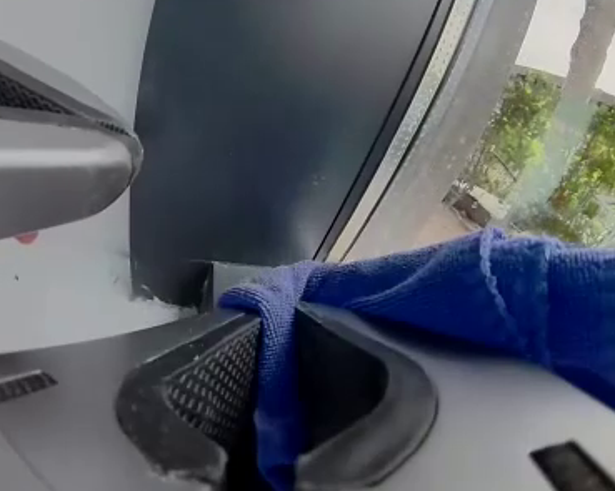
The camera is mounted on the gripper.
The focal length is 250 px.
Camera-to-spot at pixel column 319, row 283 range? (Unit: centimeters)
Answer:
11.8 cm
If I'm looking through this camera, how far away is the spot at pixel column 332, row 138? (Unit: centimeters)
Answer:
11.2 cm
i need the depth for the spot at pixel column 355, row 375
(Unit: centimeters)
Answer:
7.9 cm
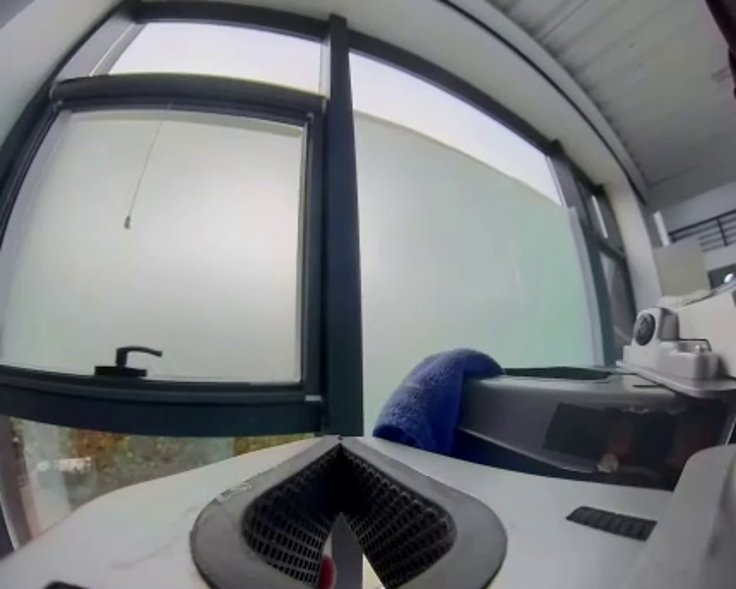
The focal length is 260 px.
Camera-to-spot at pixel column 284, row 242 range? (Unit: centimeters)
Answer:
64.9 cm
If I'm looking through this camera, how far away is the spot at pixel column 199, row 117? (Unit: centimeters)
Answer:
60.5 cm
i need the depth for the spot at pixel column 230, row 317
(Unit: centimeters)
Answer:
54.2 cm
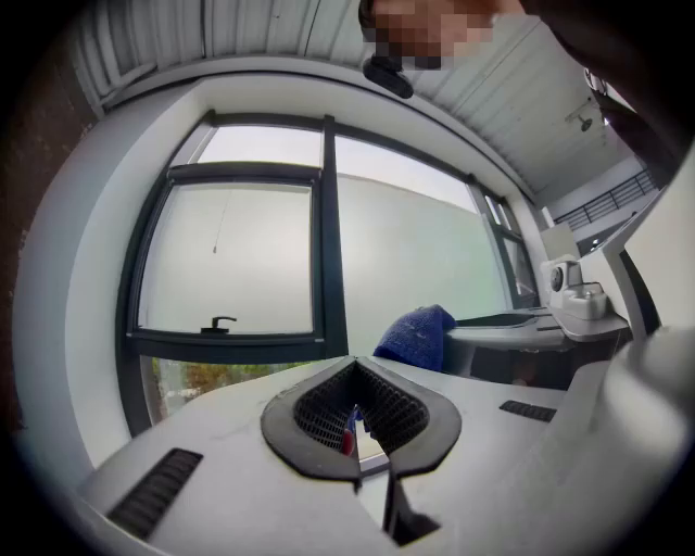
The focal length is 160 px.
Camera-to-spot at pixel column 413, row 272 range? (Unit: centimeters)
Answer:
93.1 cm
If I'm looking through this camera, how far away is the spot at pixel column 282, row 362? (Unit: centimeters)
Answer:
55.3 cm
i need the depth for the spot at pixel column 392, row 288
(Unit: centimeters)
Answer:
85.3 cm
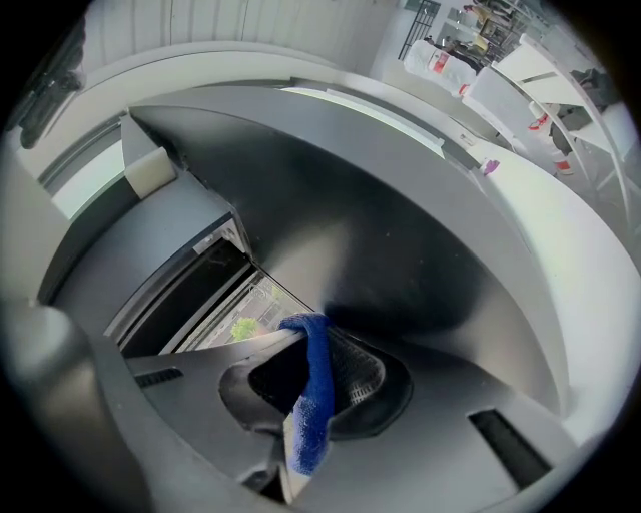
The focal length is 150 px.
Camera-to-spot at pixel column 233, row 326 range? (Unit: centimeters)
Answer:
12.7 cm
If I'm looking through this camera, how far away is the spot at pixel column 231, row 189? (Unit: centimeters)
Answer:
6.5 cm
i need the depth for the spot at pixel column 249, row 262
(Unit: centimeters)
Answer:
12.4 cm
